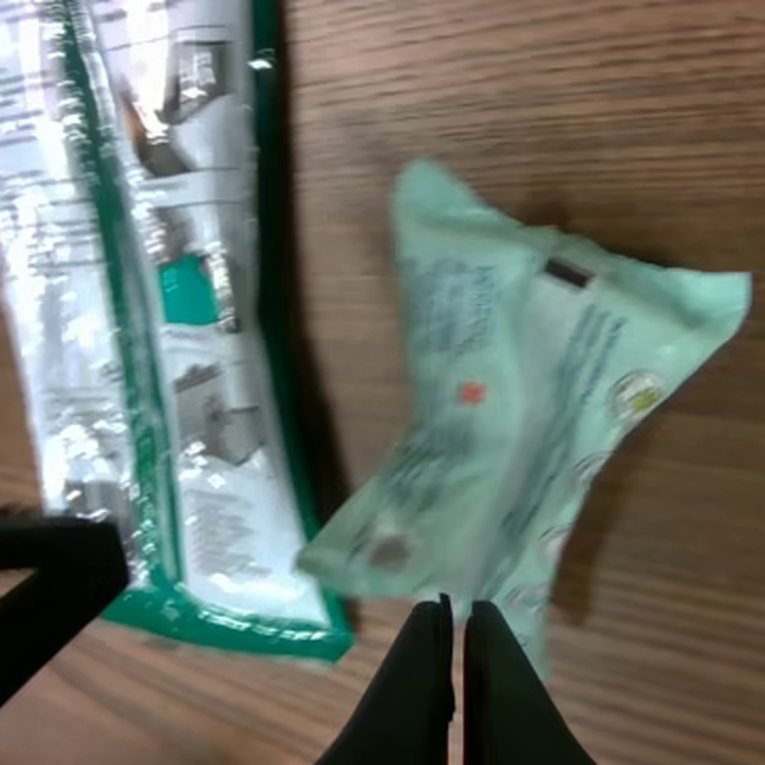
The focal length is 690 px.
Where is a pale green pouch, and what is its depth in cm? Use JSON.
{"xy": [559, 330], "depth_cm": 14.4}
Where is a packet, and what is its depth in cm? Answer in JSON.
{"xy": [120, 88], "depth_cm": 21.2}
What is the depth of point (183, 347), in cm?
23.1
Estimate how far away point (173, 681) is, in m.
0.303
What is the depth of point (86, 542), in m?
0.147
